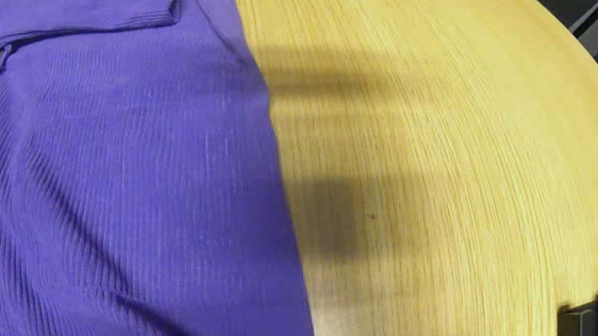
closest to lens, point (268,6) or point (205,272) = point (205,272)
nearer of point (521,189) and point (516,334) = point (516,334)
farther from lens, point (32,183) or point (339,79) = point (339,79)
